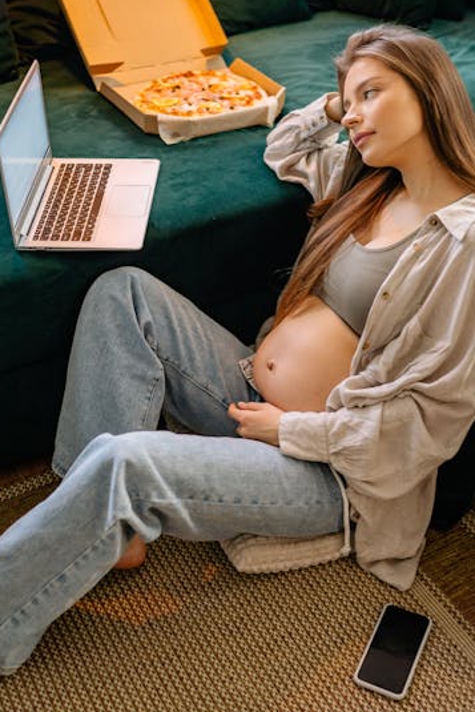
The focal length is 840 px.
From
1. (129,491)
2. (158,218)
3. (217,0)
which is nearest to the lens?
(129,491)

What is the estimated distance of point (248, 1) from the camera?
7.87 ft

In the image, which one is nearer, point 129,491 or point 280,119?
point 129,491

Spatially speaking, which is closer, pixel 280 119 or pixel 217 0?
pixel 280 119

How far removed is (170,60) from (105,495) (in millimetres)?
1267

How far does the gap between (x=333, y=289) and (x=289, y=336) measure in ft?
0.38

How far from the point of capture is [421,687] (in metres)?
1.40

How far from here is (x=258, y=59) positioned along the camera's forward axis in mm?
2269

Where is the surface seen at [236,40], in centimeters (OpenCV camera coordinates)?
(0, -91, 239)

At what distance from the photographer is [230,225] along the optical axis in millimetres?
1698

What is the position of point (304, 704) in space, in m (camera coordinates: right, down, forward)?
(0.11, 0.56, 1.38)

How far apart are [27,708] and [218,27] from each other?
64.9 inches

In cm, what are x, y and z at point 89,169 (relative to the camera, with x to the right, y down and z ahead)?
(-31, -40, 177)

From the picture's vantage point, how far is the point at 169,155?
1845 mm

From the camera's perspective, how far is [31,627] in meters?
1.31

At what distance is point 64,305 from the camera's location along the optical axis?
5.18ft

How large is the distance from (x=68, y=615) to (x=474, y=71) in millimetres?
1727

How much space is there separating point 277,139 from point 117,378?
672 millimetres

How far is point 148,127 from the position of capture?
1.91m

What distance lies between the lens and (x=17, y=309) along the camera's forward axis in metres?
1.53

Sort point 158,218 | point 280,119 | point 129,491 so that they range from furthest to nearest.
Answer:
point 280,119, point 158,218, point 129,491

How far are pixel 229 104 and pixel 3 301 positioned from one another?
2.53 feet

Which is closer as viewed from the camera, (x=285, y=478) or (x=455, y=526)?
(x=285, y=478)
